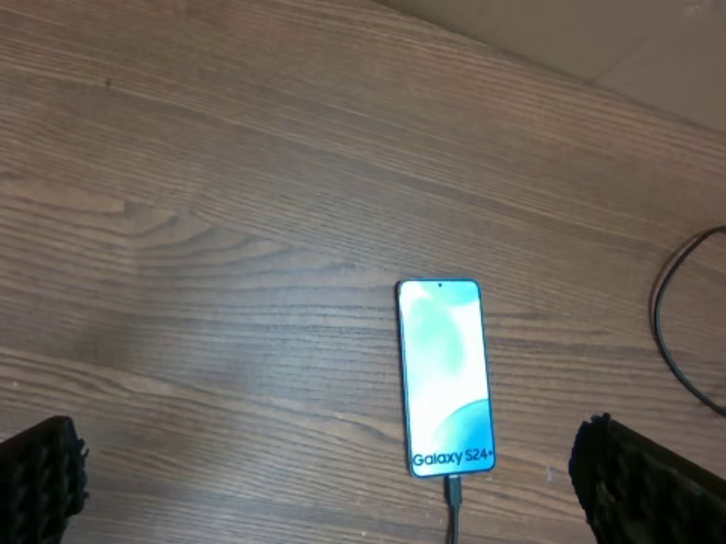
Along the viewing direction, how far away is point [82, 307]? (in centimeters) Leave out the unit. 34
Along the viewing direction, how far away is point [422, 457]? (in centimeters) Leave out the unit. 39
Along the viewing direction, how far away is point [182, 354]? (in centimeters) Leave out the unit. 35
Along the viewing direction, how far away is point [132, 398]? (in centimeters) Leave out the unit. 34
